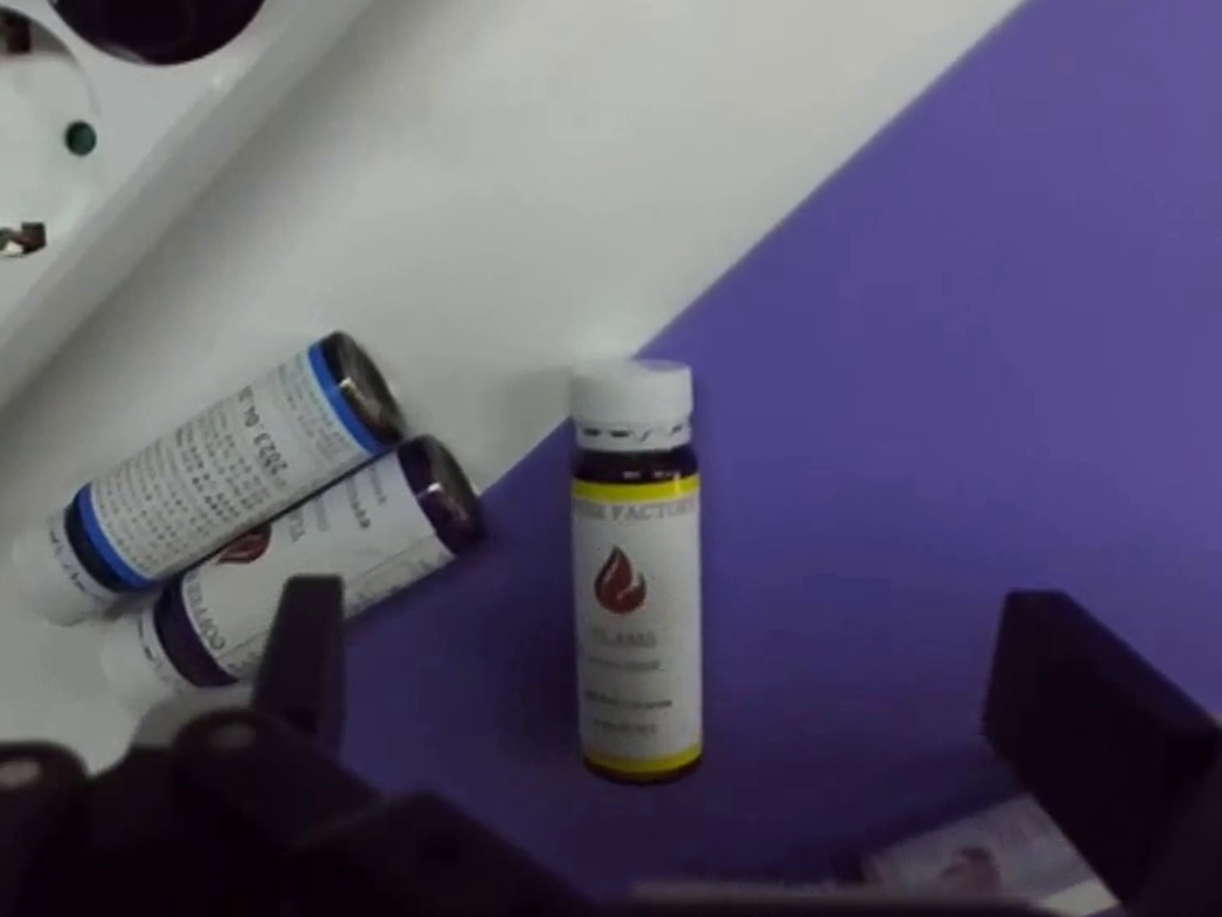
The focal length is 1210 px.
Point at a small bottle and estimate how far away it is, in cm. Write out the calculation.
Location: (634, 461)
Opposite edges: (631, 360), (642, 782)
Apparent size = sqrt((642 - 631)^2 + (782 - 360)^2) = 422 px
True size ≈ 7.9 cm
Distance = focal length * true size / apparent size = 1210 * 7.9 / 422 = 22.7 cm
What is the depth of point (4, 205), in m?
0.212
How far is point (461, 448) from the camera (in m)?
0.241
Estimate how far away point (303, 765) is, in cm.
11.2
